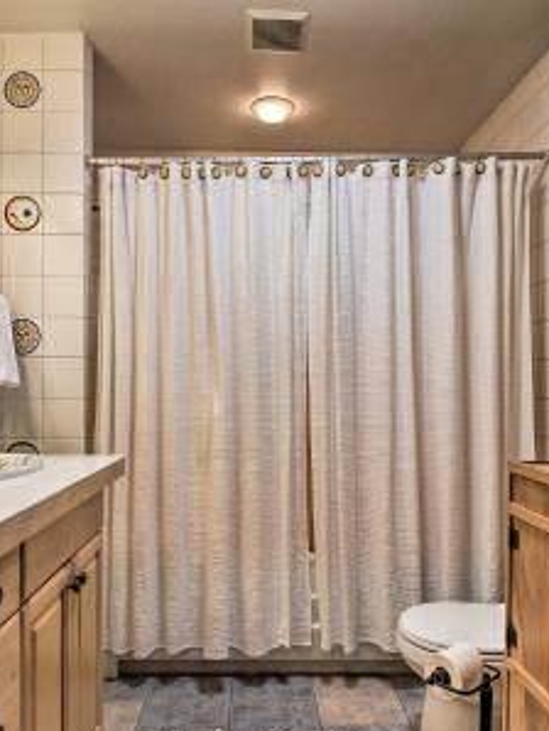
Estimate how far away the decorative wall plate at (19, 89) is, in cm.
214.6
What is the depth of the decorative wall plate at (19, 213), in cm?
215.4
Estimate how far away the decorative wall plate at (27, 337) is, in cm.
216.4
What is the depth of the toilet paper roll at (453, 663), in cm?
116.2
